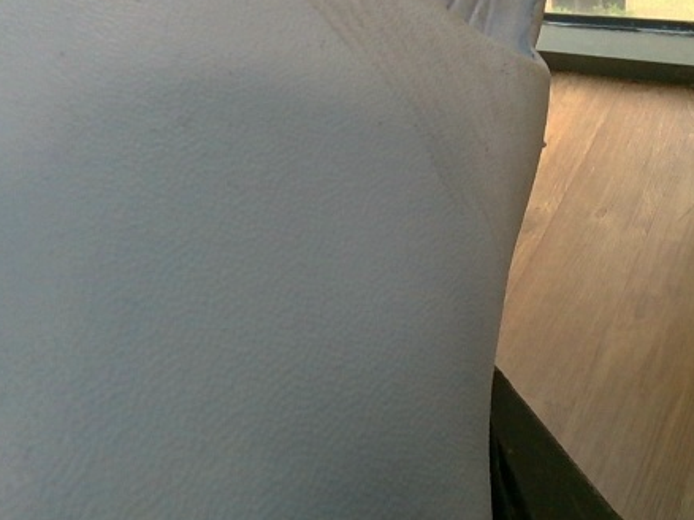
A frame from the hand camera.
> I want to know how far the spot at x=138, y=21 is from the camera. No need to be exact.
Looks like 65 mm.
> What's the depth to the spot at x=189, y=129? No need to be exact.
Estimated at 64 mm.
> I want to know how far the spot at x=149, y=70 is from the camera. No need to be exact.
About 64 mm.
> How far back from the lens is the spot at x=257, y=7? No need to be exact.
The camera is 66 mm from the spot at x=257, y=7.
